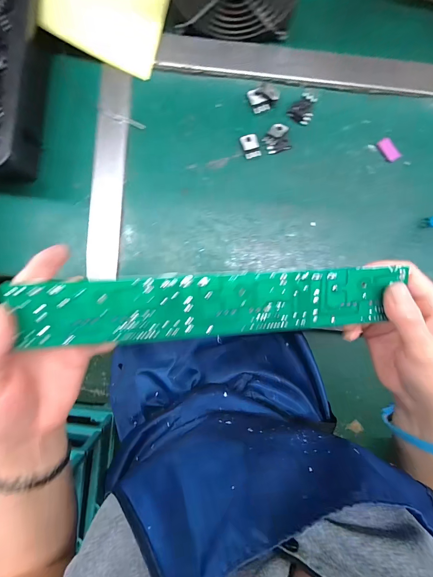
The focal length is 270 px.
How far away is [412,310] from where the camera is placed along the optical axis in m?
0.20

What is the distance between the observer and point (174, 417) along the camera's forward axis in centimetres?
31.0

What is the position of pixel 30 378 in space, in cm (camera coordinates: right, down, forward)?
(-13.7, 6.6, 18.9)

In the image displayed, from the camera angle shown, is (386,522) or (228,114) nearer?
(386,522)

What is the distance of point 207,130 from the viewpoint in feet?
1.01

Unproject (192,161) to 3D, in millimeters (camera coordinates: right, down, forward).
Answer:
(-27, -140, 307)

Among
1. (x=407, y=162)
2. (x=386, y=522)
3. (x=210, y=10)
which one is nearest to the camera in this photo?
(x=386, y=522)

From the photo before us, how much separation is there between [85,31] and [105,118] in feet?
0.25

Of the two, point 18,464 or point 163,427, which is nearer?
point 18,464

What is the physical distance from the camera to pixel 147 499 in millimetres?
188

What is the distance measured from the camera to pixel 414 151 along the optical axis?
0.32 meters

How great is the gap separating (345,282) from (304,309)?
0.121ft

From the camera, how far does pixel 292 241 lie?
30.9 cm

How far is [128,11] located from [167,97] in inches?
3.07

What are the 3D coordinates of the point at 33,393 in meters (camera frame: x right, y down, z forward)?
(-0.136, 0.078, 0.190)

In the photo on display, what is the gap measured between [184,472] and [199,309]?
135mm

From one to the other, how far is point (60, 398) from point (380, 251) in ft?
1.16

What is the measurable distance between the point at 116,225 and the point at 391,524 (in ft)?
1.16

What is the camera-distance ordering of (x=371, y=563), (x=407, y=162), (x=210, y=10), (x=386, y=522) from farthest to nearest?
(x=407, y=162) → (x=210, y=10) → (x=386, y=522) → (x=371, y=563)

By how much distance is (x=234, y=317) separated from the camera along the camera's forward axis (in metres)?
0.19

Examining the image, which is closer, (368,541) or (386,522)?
(368,541)

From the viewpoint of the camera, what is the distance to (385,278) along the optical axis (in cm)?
20.8

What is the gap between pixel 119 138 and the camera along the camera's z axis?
297mm
